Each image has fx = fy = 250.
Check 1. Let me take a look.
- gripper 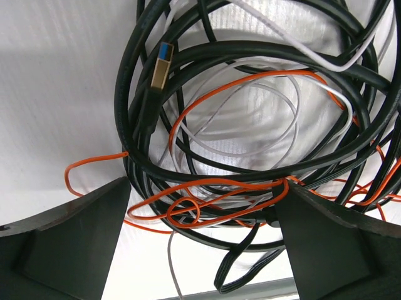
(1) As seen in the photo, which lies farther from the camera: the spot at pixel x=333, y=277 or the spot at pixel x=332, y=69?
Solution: The spot at pixel x=332, y=69.
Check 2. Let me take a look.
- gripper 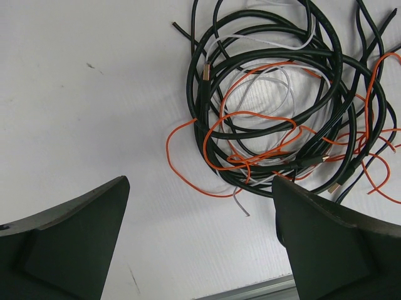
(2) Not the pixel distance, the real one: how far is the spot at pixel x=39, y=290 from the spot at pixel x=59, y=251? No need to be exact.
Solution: 1 cm.
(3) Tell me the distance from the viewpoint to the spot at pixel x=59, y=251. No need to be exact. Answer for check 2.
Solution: 8 cm.
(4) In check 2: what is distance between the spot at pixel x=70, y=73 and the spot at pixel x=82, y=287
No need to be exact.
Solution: 19 cm.
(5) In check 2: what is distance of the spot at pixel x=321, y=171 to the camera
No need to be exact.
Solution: 24 cm.
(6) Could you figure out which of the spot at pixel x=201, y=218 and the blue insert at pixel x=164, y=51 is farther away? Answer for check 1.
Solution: The spot at pixel x=201, y=218.
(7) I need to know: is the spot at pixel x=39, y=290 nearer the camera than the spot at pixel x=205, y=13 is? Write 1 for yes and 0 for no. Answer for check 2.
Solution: 1
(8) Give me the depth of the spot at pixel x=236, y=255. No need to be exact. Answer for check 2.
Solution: 27 cm.
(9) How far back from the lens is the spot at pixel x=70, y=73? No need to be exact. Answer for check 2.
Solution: 22 cm.
